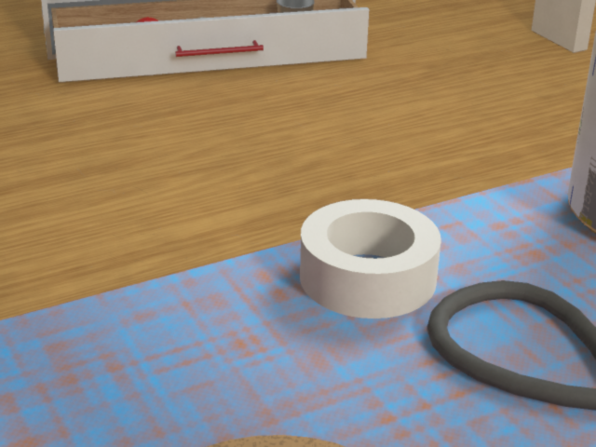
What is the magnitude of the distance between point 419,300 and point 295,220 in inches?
48.78

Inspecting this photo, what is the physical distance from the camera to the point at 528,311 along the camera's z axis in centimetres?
38.7

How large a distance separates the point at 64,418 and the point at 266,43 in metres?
1.776

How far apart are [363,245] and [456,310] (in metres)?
0.050

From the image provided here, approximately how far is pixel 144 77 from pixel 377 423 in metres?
1.781

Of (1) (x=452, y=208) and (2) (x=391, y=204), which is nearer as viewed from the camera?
(2) (x=391, y=204)

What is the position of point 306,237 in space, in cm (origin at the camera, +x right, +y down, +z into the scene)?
(0.3, 0.5, 39.1)

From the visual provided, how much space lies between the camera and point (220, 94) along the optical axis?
1998 mm

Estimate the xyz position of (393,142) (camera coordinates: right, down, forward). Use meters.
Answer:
(0.162, -0.137, 1.847)

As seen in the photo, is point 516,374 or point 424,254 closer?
point 516,374

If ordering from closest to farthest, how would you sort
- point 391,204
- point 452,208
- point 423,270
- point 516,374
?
1. point 516,374
2. point 423,270
3. point 391,204
4. point 452,208

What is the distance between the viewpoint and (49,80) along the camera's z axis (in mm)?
2035

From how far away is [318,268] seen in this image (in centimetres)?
38.1

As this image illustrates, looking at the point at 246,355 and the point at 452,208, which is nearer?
the point at 246,355

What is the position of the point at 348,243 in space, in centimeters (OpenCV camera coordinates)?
(1.9, 0.8, 41.2)

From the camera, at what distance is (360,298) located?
37.7 centimetres

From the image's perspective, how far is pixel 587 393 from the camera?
0.339 meters

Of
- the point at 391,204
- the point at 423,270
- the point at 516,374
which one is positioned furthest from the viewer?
the point at 391,204

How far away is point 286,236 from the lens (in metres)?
1.585

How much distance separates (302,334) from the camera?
0.373m

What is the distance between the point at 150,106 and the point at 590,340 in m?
1.643

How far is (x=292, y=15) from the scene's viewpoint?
6.717ft

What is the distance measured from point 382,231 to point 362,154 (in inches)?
55.37
